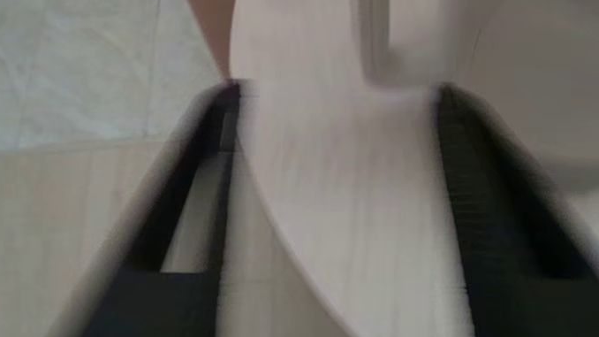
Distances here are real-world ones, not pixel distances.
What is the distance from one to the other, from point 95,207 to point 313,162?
0.965 metres

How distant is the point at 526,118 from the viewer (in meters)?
0.298

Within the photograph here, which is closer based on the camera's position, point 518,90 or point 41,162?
point 518,90

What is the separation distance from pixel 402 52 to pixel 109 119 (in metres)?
1.105

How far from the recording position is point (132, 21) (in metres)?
1.397

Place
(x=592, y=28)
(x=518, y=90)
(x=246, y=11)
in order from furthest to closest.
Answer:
1. (x=246, y=11)
2. (x=518, y=90)
3. (x=592, y=28)

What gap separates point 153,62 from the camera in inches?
52.93

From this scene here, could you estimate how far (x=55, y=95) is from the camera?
1.341 metres

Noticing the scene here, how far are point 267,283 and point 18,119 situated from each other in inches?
28.12

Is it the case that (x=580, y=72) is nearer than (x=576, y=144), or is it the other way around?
(x=580, y=72)

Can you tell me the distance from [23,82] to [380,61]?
1.289 m

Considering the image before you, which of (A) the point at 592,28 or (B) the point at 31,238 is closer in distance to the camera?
(A) the point at 592,28

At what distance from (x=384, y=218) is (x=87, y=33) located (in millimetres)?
1247

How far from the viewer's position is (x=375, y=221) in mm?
355

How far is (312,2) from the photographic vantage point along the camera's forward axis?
0.412 m

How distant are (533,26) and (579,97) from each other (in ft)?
0.161

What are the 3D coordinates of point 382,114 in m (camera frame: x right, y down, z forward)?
(0.054, -0.036, 0.379)

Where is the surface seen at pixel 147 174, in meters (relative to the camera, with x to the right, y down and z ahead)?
(-0.327, 0.012, 1.238)

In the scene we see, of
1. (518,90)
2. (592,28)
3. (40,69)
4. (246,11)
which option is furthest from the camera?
(40,69)

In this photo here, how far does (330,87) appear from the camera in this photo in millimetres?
387

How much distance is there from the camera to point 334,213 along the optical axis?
35.8cm

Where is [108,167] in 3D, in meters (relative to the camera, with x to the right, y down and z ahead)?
(-0.417, -0.003, 1.257)

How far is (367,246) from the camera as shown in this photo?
1.144 feet
